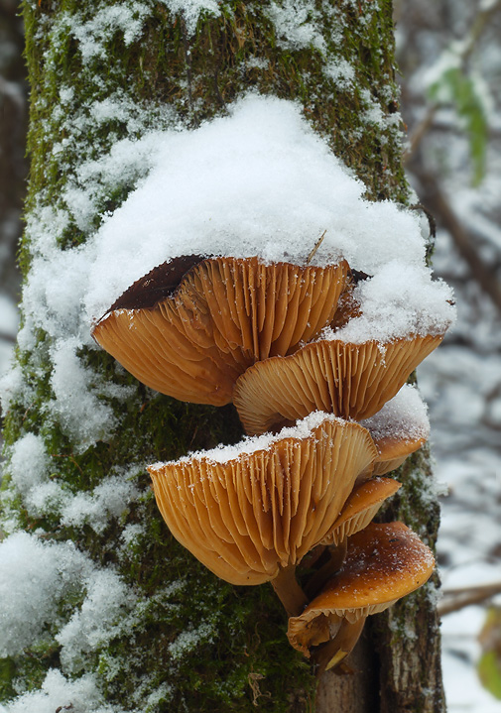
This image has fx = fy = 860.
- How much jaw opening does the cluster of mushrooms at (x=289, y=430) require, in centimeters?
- 8.7 cm.
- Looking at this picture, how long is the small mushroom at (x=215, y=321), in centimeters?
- 5.2 cm.
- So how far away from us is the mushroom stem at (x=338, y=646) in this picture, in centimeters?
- 19.9 cm.
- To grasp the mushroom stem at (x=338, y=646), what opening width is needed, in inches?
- 0.2 in.
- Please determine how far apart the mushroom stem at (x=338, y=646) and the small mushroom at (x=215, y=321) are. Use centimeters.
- 8.2 cm.
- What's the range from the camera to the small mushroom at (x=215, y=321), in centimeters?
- 18.4 cm.
